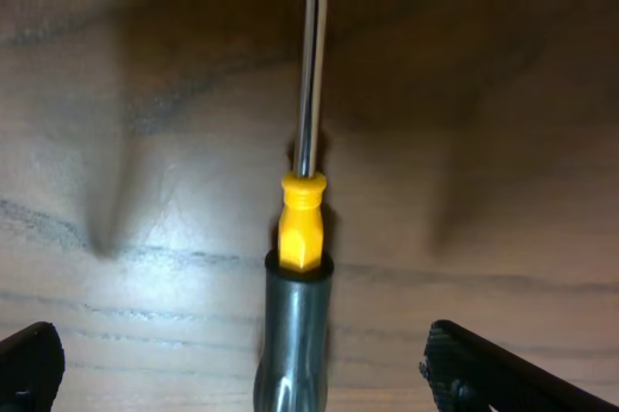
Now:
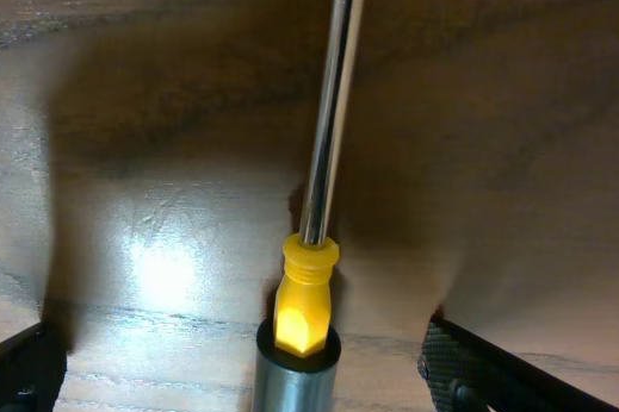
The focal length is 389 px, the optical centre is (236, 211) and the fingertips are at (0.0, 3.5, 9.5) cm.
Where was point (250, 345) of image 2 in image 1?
[260, 278]
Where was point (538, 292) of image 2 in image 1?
[502, 218]
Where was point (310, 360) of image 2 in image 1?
[308, 273]
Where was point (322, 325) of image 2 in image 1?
[317, 244]
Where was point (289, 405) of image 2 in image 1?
[293, 313]
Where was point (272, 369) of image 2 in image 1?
[278, 283]
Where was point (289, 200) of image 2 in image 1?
[285, 146]
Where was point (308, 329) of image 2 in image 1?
[305, 247]
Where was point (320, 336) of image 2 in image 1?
[315, 254]
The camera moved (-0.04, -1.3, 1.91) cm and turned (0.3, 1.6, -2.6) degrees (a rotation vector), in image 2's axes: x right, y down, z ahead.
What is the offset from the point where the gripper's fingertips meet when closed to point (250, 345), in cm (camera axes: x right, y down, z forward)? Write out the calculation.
In image 1: (260, 278)
Lens distortion: small
Without the rotation = (260, 278) rotated by (-0.3, -1.6, 2.6) degrees = (246, 281)
Disparity in y = 281 − 345 = -64 px
Pixels from centre = 281 − 211 = 70 px
Depth = (focal length × move down − pixels from centre × move ahead) / disparity = (389 × (-1.3) − 70 × 1.91) / (-64) = (-505.7 − 133.7) / (-64) = -639.4 / (-64) = 10.0 cm
Right of the camera = (x − centre x) × depth / focal length = (250 − 236) × 10.0 / 389 = 0.4 cm
Down from the camera = (y − centre y) × depth / focal length = (345 − 211) × 10.0 / 389 = 3.4 cm
From the fingertips = (right, down, depth) − fingertips = (0.4, 3.4, 10.0) − (0.0, 3.5, 9.5) = (0.4, -0.1, 0.5) cm
Is that point where the fingertips would close? yes
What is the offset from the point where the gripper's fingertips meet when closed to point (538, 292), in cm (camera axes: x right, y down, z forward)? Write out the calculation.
In image 1: (502, 218)
Lens distortion: small
Without the rotation = (502, 218) rotated by (-0.3, -1.6, 2.6) degrees = (486, 231)
Disparity in y = 231 − 292 = -61 px
Pixels from centre = 231 − 211 = 20 px
Depth = (focal length × move down − pixels from centre × move ahead) / disparity = (389 × (-1.3) − 20 × 1.91) / (-61) = (-505.7 − 38.2) / (-61) = -543.9 / (-61) = 8.9 cm
Right of the camera = (x − centre x) × depth / focal length = (538 − 236) × 8.9 / 389 = 6.9 cm
Down from the camera = (y − centre y) × depth / focal length = (292 − 211) × 8.9 / 389 = 1.9 cm
From the fingertips = (right, down, depth) − fingertips = (6.9, 1.9, 8.9) − (0.0, 3.5, 9.5) = (6.9, -1.6, -0.6) cm
Is that point where the fingertips would close? no
